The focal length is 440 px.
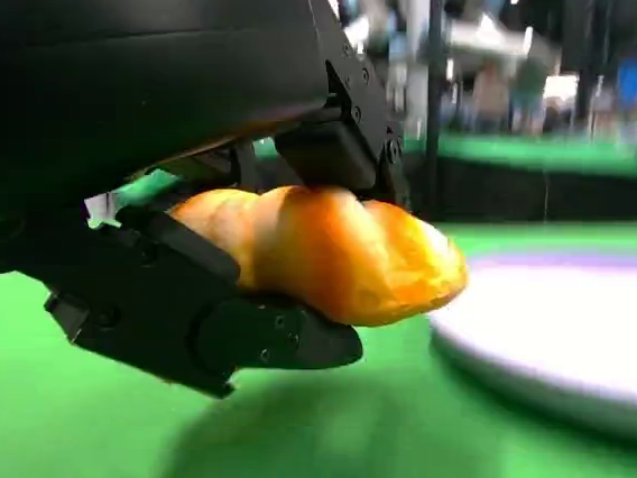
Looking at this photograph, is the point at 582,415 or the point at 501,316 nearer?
the point at 582,415

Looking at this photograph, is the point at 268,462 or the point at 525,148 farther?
the point at 525,148

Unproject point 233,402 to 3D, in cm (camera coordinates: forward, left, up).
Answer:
(18.6, 3.5, -6.8)

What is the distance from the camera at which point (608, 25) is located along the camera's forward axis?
2016 mm

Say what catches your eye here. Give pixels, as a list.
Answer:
- bread roll (331, 251)

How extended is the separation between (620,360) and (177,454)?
191 millimetres

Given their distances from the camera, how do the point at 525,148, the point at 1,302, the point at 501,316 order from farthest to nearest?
1. the point at 525,148
2. the point at 1,302
3. the point at 501,316

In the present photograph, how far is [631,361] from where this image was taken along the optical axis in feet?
0.631

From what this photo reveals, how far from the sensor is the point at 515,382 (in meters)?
0.159

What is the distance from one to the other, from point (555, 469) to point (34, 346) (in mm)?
268

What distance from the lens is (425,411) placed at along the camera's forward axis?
17.1cm

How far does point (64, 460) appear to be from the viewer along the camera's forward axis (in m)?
0.156

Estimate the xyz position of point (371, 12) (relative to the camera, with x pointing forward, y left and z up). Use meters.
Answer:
(1.729, -0.212, 0.905)

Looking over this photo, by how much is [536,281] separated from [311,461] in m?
0.216

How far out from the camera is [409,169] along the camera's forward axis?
0.929 meters

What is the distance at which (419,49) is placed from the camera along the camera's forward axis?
1.584m

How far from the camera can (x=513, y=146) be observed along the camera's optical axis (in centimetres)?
95.8

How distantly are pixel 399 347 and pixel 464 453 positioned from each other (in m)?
0.085
